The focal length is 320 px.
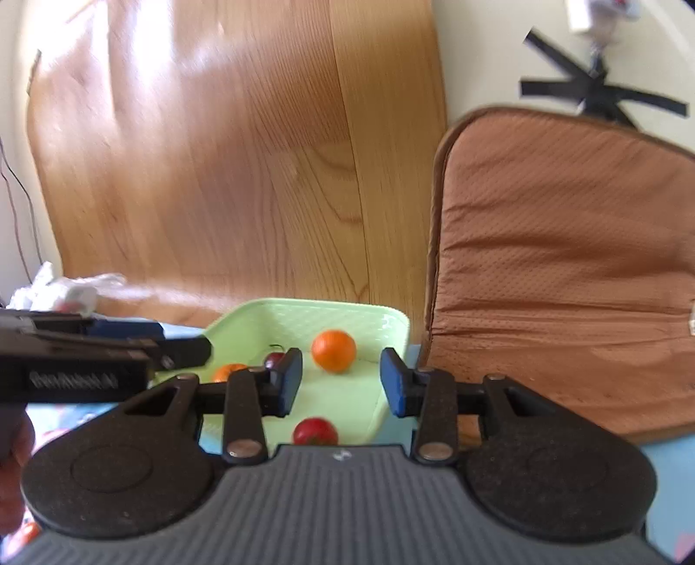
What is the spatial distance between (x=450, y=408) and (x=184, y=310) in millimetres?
429

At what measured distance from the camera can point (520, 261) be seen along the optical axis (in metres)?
0.277

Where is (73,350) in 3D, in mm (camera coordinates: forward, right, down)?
(85, -94, 25)

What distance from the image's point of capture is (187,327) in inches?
15.38

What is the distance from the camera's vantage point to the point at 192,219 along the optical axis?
375 mm

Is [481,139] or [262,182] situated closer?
[481,139]

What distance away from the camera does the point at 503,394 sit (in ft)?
0.248

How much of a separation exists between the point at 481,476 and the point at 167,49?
0.444 m

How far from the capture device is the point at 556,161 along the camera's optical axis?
227 mm

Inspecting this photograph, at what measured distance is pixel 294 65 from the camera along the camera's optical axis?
249 millimetres

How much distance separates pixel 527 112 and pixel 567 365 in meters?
0.228

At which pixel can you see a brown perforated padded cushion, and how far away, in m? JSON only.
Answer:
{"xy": [565, 270], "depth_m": 0.264}

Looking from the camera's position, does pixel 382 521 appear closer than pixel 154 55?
Yes

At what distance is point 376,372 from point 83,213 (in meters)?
0.563

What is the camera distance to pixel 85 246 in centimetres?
48.3

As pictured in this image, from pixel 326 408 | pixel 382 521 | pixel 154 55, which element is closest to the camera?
pixel 382 521

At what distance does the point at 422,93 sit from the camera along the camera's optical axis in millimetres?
242

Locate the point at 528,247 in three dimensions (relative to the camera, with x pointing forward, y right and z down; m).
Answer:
(0.269, 0.181, -0.030)
